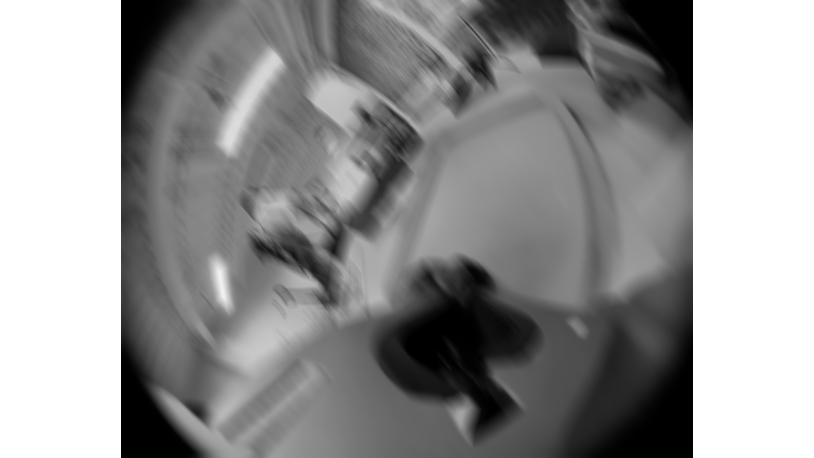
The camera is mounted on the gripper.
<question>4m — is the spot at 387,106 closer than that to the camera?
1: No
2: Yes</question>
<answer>2</answer>
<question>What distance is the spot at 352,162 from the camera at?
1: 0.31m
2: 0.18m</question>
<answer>1</answer>
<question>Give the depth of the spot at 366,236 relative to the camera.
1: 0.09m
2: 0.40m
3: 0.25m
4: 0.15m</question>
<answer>2</answer>
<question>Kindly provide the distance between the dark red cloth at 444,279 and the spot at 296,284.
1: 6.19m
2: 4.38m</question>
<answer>2</answer>
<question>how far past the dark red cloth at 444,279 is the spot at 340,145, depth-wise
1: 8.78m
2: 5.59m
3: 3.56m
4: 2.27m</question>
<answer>3</answer>
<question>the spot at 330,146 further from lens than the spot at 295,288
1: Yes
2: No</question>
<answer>1</answer>
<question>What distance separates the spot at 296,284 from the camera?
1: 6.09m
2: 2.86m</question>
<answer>2</answer>
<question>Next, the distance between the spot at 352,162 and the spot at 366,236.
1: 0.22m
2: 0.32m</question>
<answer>1</answer>
